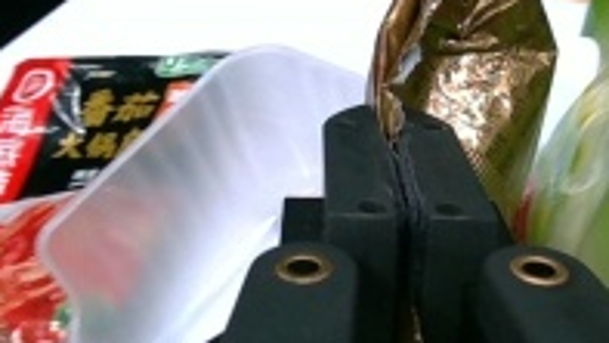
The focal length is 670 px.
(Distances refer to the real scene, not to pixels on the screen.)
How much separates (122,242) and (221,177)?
54 millimetres

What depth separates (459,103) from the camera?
0.126 metres

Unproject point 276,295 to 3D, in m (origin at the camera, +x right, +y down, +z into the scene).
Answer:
(-0.003, 0.012, 0.069)

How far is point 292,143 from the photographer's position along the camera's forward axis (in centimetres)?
31.5

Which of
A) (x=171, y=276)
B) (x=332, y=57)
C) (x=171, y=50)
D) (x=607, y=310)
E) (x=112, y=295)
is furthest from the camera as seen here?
(x=171, y=50)

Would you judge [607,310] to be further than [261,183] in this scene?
No

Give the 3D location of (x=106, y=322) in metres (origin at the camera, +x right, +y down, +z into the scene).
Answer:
(-0.082, 0.062, 0.283)

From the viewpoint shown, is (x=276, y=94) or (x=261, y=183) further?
(x=261, y=183)

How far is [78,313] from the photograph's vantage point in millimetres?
267

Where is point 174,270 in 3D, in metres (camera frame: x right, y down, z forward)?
(-0.059, 0.045, 0.312)

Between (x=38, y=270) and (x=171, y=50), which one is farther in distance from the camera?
(x=171, y=50)

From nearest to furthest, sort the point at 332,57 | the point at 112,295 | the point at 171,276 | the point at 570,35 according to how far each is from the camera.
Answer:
1. the point at 112,295
2. the point at 171,276
3. the point at 570,35
4. the point at 332,57

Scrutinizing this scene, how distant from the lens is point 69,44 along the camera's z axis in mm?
488

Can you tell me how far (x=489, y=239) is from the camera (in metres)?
0.080

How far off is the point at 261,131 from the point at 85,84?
5.69 inches

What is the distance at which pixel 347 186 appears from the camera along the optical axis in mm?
88

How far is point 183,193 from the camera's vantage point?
0.964 feet

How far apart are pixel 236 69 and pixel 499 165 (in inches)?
6.85

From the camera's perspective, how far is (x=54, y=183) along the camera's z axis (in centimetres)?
36.5

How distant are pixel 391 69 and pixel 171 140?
16.3 centimetres

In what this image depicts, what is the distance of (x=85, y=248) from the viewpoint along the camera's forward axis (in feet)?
0.861

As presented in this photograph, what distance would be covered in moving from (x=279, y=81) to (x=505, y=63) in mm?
169

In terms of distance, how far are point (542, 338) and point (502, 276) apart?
0.036 ft
